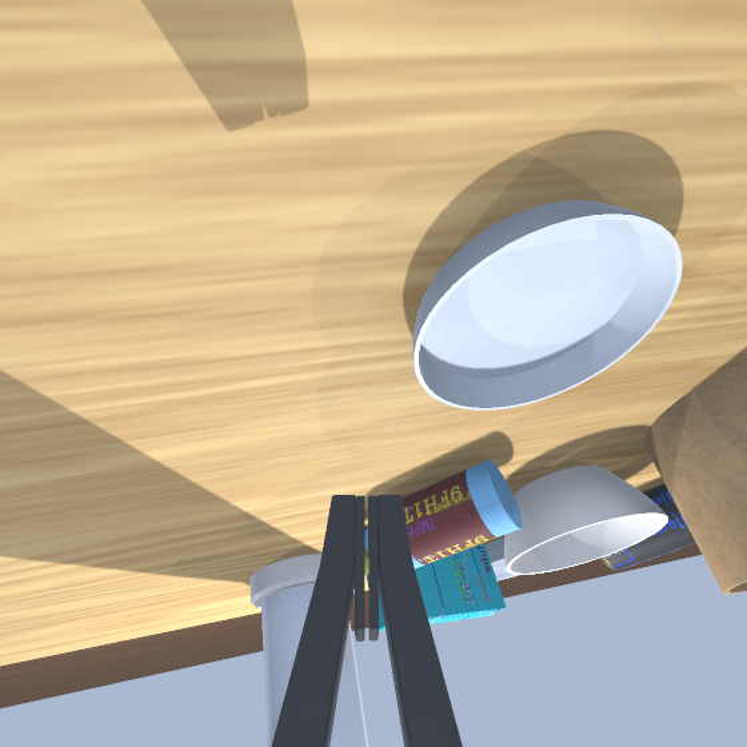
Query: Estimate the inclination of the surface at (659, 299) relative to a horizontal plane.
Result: 77°
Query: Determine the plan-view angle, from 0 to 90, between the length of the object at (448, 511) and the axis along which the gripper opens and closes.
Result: 33°
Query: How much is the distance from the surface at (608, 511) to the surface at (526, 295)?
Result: 19 cm
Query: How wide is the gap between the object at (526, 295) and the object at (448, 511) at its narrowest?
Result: 7 cm
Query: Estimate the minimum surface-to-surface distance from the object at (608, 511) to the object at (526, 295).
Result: 13 cm
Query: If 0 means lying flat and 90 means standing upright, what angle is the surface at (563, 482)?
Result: 59°
